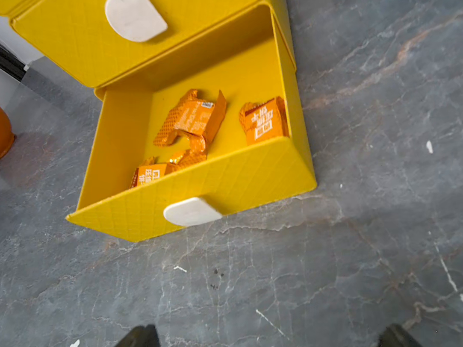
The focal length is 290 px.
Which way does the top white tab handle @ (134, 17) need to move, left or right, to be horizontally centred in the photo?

right

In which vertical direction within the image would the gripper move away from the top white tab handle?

down

